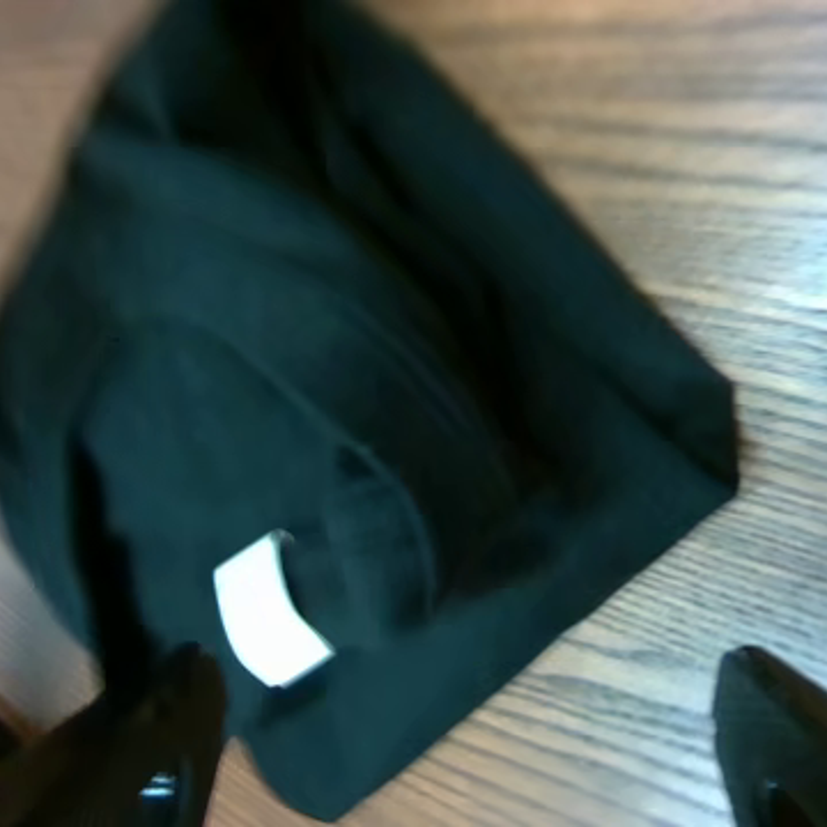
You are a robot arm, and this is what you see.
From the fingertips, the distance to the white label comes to 10.5 cm.
